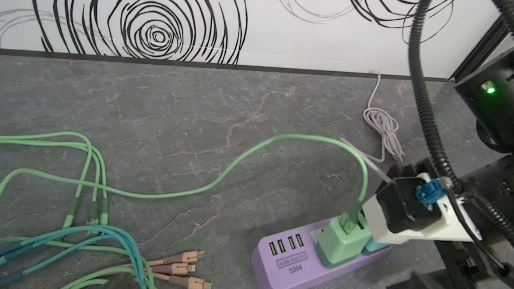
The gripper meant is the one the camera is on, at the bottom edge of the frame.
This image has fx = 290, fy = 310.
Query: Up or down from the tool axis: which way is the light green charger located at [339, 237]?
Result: You'd move down.
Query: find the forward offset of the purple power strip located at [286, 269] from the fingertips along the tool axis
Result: Looks like 129 mm.
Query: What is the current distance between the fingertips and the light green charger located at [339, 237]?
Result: 193 mm in a straight line.
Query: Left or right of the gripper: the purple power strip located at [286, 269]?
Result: Right, I think.
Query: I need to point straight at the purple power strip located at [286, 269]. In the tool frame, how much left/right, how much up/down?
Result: You'd move 17 mm to the right and 159 mm down.
